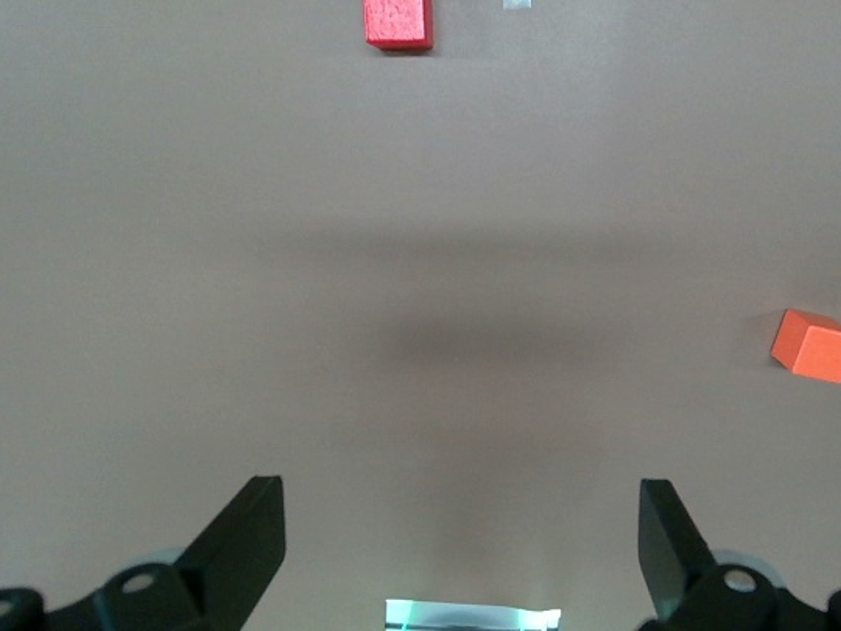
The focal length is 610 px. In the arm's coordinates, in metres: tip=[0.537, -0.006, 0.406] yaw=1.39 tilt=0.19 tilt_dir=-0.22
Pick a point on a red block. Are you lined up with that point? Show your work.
Red block: at (394, 0)
Going straight down, the gripper lands at: (492, 210)
Error right in the picture ≈ -0.073 m
Error up in the picture ≈ 0.177 m
Picture right, in the arm's axes = (cos(yaw), sin(yaw)) = (cos(1.39), sin(1.39)) = (0.180, 0.984)
Picture up, in the arm's axes = (-sin(yaw), cos(yaw)) = (-0.984, 0.180)
Move = error right × picture right + error up × picture up = -0.073 × (0.180, 0.984) + 0.177 × (-0.984, 0.180) = (-0.187, -0.040) m
Target = tip + move = (0.537, -0.006) + (-0.187, -0.040) = (0.350, -0.046) m
Distance to move = √((-0.187)² + (-0.040)²) = 0.191 m
Lined up (within 0.02 m)? 0.191 ≥ 0.02, so no
